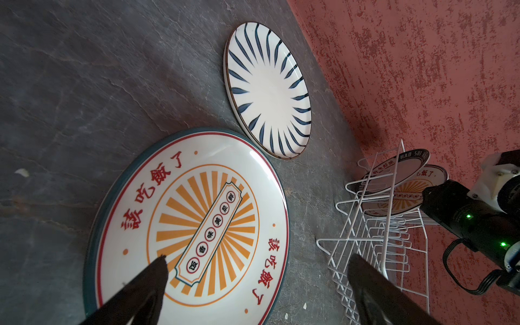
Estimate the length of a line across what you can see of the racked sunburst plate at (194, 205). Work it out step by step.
Actual span ~ 19.3 cm
Opposite edges: (93, 226), (288, 226)
Apparent span = 288 - 93 = 195 px
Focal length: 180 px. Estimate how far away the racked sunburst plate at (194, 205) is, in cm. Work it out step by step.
Depth = focal length * actual span / apparent span = 180 * 19.3 / 195 = 17.8 cm
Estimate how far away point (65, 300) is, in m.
0.118
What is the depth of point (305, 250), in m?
0.313
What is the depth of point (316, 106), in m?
0.424
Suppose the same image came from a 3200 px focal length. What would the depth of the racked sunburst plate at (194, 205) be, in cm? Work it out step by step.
Depth = focal length * actual span / apparent span = 3200 * 19.3 / 195 = 316.7 cm
